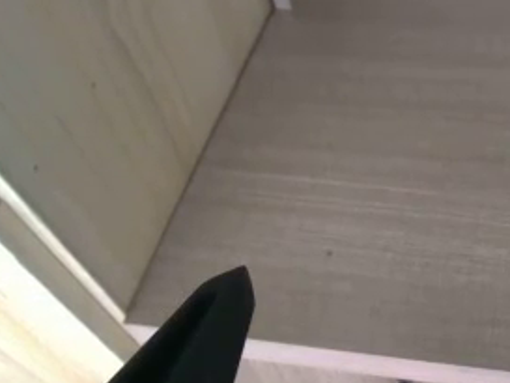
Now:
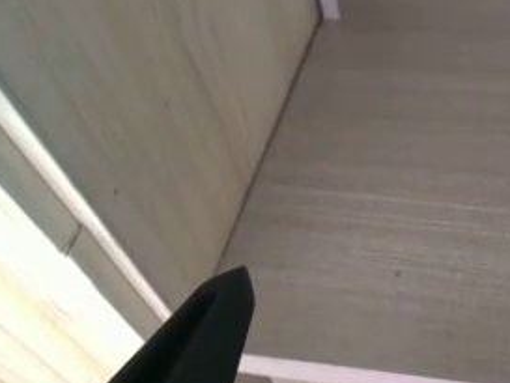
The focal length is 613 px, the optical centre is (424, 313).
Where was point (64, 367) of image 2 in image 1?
[7, 345]
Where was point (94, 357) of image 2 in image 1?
[32, 335]
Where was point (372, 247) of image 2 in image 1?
[307, 228]
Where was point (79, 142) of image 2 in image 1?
out of view
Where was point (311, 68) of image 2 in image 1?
[260, 56]
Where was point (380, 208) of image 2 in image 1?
[317, 191]
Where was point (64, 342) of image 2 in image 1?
[0, 319]
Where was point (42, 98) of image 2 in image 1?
out of view
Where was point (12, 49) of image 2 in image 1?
out of view
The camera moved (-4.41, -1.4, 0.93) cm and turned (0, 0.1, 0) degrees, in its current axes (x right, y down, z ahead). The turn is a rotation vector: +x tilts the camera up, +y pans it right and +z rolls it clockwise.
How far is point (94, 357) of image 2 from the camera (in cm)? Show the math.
In image 1: (32, 335)
Lens distortion: small
Without the rotation = (32, 335) rotated by (0, -0.1, 0) degrees = (30, 335)
Parallax in x = 30 − 94 = -64 px
Pixels from centre = 30 − 424 = -394 px
Depth = (focal length × move right − pixels from centre × move ahead) ÷ parallax = (613 × (-4.41) − (-394) × 0.93) ÷ (-64) = (-2703.33 − (-366.42)) ÷ (-64) = -2336.91 ÷ (-64) = 36.5 cm
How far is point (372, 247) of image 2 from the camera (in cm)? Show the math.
In image 1: (307, 228)
Lens distortion: small
Without the rotation = (307, 228) rotated by (0, -0.1, 0) degrees = (306, 228)
Parallax in x = 306 − 372 = -66 px
Pixels from centre = 306 − 424 = -118 px
Depth = (focal length × move right − pixels from centre × move ahead) ÷ parallax = (613 × (-4.41) − (-118) × 0.93) ÷ (-66) = (-2703.33 − (-109.74)) ÷ (-66) = -2593.59 ÷ (-66) = 39.3 cm
